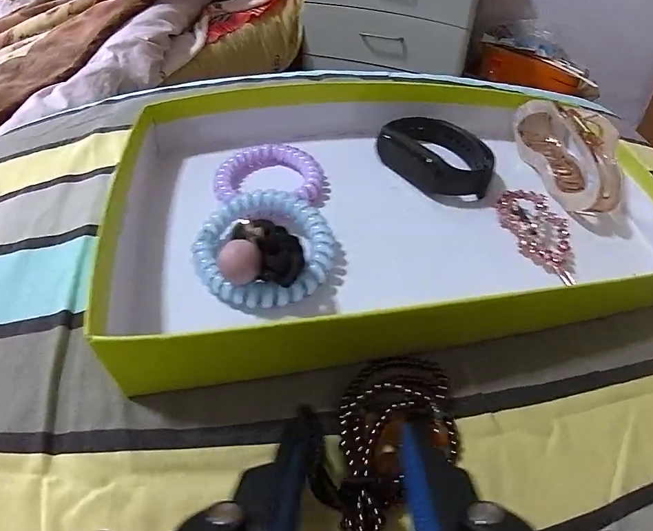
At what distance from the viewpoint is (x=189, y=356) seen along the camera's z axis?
0.114m

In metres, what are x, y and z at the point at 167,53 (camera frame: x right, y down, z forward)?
(-0.275, -0.372, 0.631)

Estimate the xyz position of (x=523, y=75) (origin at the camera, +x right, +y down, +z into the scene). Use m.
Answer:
(0.521, -0.539, 0.992)

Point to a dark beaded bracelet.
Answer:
(394, 401)

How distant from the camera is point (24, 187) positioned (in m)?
0.210

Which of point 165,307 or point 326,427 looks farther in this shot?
point 165,307

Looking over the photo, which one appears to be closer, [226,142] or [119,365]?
[119,365]

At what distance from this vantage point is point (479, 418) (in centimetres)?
12.8

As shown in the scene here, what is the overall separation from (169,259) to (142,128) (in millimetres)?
76

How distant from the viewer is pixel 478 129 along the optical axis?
9.75 inches

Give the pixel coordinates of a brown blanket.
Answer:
[15, 56]

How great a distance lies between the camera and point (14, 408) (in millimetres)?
119

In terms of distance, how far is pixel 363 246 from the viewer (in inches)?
6.92

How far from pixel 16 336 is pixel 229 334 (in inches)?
4.28

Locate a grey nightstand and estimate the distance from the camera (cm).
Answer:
(394,15), 82.1 cm

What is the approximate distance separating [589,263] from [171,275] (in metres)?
0.192

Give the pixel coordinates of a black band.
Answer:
(435, 160)

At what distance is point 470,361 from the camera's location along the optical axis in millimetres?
143

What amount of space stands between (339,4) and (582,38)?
0.785 meters

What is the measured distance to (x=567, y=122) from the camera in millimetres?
194

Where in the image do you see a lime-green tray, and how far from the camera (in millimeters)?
(291, 360), 127 millimeters

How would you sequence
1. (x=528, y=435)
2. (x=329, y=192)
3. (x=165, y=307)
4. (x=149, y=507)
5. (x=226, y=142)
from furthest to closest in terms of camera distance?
(x=226, y=142)
(x=329, y=192)
(x=165, y=307)
(x=528, y=435)
(x=149, y=507)
